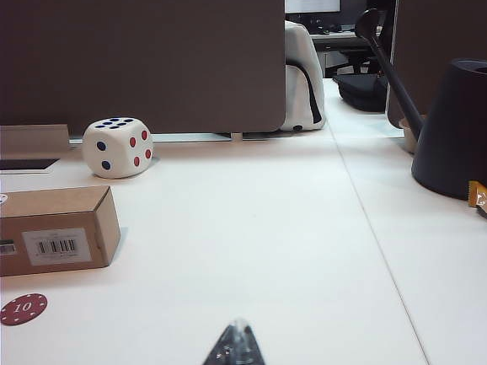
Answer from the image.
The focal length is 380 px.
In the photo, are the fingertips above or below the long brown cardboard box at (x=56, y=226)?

below

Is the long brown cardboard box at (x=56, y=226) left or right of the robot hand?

left

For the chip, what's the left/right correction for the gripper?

left by 22.4cm

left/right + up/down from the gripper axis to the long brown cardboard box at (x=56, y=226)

left by 21.3cm; down by 16.0cm

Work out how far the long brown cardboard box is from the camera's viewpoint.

around 38.3cm

